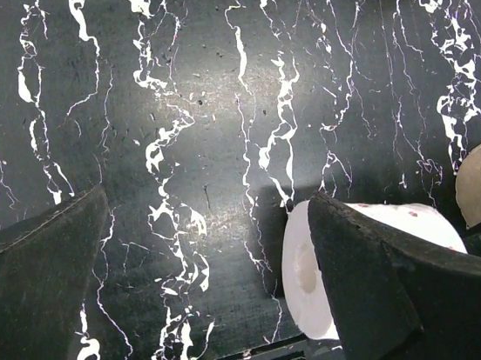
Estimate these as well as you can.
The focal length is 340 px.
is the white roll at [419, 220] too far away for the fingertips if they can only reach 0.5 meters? no
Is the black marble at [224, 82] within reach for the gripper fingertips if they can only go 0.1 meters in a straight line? no
